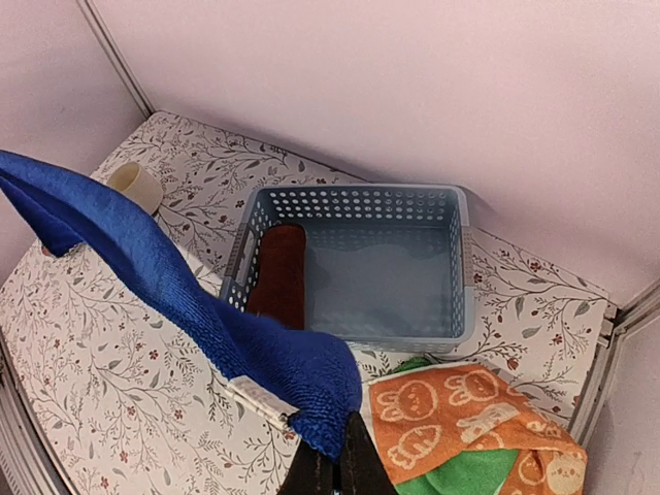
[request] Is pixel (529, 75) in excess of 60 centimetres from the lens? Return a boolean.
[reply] False
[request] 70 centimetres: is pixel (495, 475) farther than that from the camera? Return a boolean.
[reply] False
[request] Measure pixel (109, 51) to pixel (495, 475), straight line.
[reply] 112.6 centimetres.
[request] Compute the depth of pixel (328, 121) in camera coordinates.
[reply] 51.8 centimetres.
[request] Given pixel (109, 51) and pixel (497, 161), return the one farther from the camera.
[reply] Pixel (109, 51).
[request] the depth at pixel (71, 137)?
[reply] 72.0 centimetres.
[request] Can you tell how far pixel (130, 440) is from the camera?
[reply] 40.1 centimetres.
